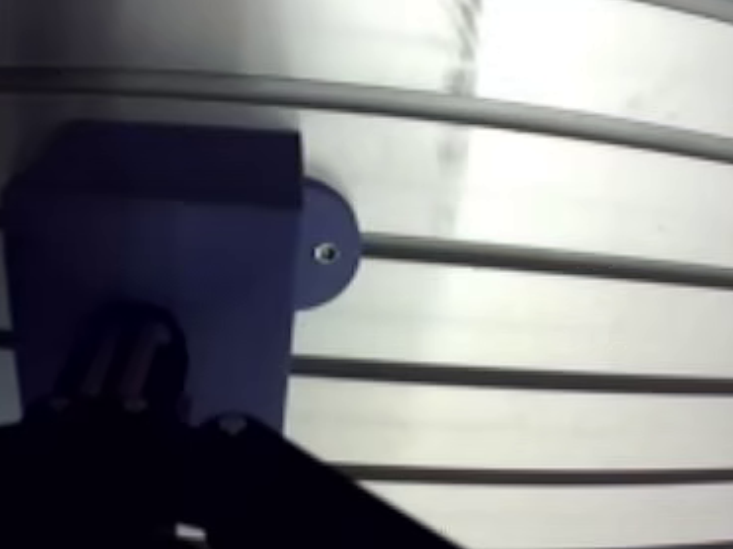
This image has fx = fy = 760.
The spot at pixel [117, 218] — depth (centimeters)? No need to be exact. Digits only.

17

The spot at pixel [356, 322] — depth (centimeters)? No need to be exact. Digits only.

27

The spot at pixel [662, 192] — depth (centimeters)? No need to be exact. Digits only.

26

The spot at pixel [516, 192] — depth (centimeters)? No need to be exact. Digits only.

25

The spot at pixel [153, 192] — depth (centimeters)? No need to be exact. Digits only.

18

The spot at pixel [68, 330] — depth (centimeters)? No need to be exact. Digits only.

18

